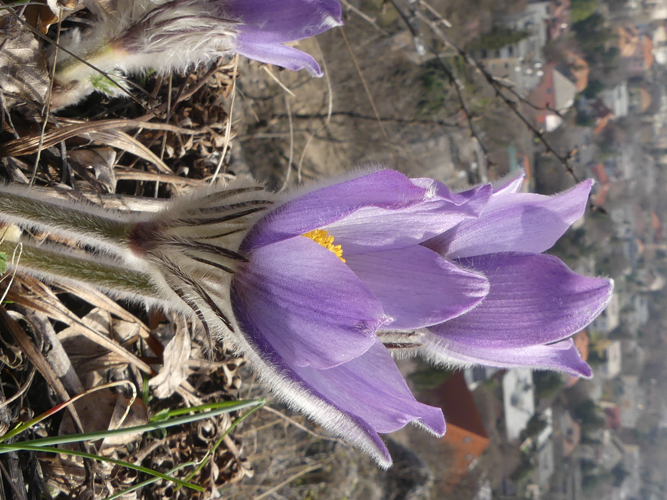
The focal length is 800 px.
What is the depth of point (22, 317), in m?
0.190
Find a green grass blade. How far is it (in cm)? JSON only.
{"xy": [85, 436], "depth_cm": 15.7}
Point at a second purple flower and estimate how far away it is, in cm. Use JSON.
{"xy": [201, 1], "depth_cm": 16.9}
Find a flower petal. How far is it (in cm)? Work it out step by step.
Position in the image: (343, 392)
Edges: (238, 342), (443, 435)
Apparent span = √((443 − 238)² + (435 − 342)²) = 225 px
Physical span ≈ 3.7 cm
Distance = focal length × physical span ÷ apparent span = 800 × 3.7 ÷ 225 = 13.2 cm
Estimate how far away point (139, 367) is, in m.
0.215
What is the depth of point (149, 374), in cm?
22.1
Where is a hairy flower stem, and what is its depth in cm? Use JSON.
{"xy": [37, 210], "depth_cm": 15.5}
